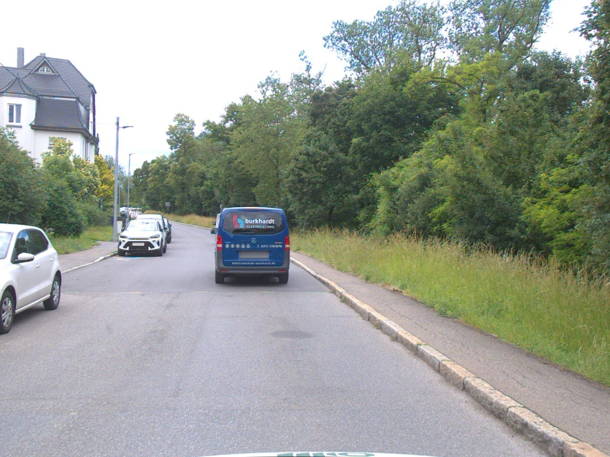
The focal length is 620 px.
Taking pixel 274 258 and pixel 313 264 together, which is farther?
pixel 313 264

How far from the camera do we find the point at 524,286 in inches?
425

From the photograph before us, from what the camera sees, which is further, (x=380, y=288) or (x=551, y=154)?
(x=551, y=154)

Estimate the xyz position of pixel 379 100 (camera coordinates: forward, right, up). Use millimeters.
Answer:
(37630, 4528, 7471)

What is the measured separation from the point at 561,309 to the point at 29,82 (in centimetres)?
6016

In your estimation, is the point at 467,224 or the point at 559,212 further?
the point at 467,224

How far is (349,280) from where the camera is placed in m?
15.5

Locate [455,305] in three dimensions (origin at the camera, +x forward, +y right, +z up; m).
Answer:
(11.00, 2.67, -1.32)

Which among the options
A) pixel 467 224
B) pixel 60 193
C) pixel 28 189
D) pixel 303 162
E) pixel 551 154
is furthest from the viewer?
pixel 303 162

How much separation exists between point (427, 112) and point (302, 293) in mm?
25398

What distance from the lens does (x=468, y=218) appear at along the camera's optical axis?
18741 millimetres

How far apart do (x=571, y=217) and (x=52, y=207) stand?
24.9 metres

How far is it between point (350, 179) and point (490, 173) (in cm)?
2220

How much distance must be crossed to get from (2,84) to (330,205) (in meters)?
39.3

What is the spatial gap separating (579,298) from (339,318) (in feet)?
12.2

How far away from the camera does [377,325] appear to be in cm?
964

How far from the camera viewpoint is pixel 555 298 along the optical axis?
400 inches

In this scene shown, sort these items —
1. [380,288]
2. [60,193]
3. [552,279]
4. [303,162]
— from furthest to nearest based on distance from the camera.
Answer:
[303,162]
[60,193]
[380,288]
[552,279]

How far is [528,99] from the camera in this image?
19.7 m

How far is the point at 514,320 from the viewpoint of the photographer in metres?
10.0

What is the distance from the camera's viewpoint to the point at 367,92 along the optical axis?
38.3 meters

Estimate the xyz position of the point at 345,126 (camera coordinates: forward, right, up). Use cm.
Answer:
(4203, 279, 665)

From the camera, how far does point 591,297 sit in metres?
9.32
